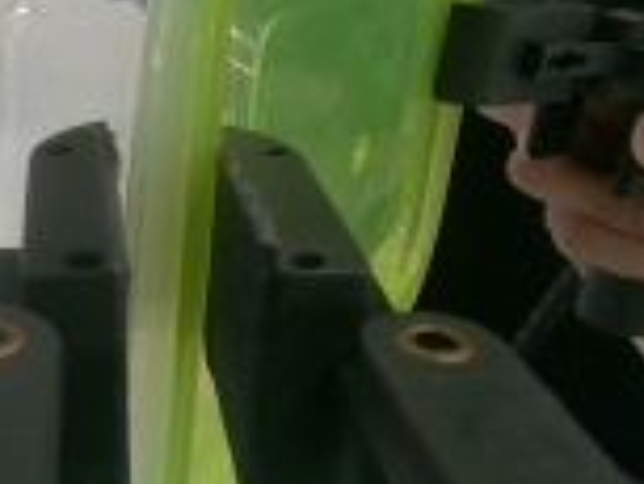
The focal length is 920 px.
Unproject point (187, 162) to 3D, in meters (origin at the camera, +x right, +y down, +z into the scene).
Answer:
(-0.015, -0.009, 0.101)

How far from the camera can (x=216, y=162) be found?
104mm

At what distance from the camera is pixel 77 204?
0.093 metres

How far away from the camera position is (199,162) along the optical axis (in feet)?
0.333

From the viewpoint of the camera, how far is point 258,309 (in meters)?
0.086

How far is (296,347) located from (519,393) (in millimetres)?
20

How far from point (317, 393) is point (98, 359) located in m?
0.021

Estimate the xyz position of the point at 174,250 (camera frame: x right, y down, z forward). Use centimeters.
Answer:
(-1.7, 0.1, 10.2)

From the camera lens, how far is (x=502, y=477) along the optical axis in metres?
0.065

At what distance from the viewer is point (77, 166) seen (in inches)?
3.98

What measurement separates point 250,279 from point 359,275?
0.036 ft

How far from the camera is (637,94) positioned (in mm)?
241

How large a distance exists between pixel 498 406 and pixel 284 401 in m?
0.022

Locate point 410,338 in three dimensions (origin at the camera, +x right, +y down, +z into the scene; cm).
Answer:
(0.7, 0.8, 8.2)

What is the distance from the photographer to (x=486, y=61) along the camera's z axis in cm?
22.3

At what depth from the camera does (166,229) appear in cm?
10.2
